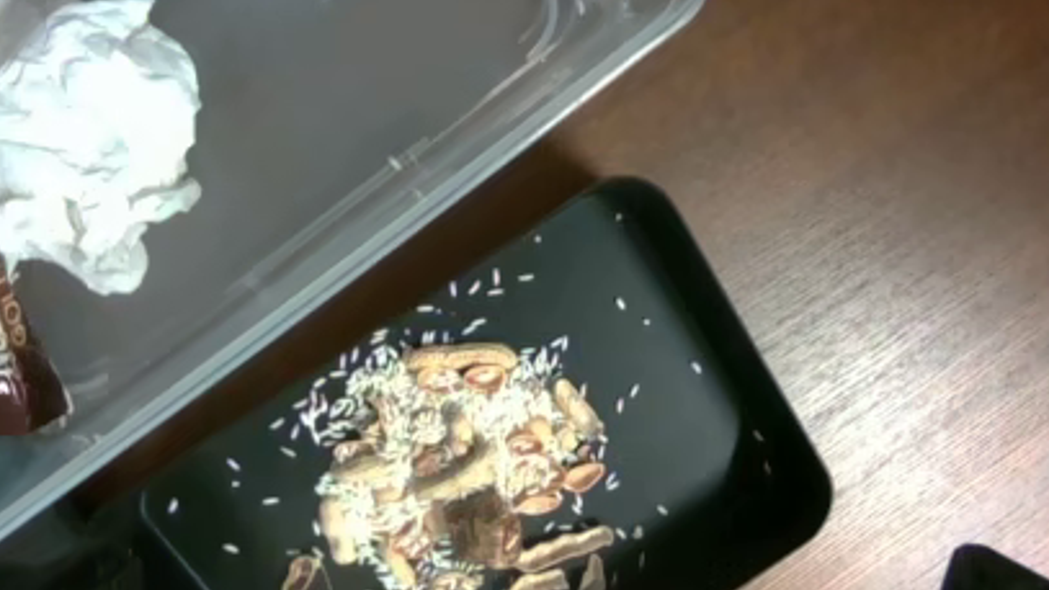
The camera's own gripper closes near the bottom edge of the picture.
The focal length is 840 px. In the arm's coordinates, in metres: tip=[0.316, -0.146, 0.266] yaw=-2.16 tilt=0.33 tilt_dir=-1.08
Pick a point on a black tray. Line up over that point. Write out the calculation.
Black tray: pixel (710, 459)
Going straight down, the gripper lands at: (437, 268)
Gap right in the image ≈ 0.127 m
Gap up in the image ≈ -0.093 m
Image right, in the arm's axes = (cos(yaw), sin(yaw)) = (cos(-2.16), sin(-2.16)) = (-0.556, -0.831)
Image up, in the arm's axes = (-sin(yaw), cos(yaw)) = (0.831, -0.556)
Move = gap right · image right + gap up · image up = 0.127 · (-0.556, -0.831) + (-0.093) · (0.831, -0.556) = (-0.148, -0.054) m
Target = tip + move = (0.316, -0.146) + (-0.148, -0.054) = (0.168, -0.200) m
Distance to move = √((-0.148)² + (-0.054)²) = 0.158 m
Lined up before moving (within 0.02 m)? 0.158 ≥ 0.02, so no
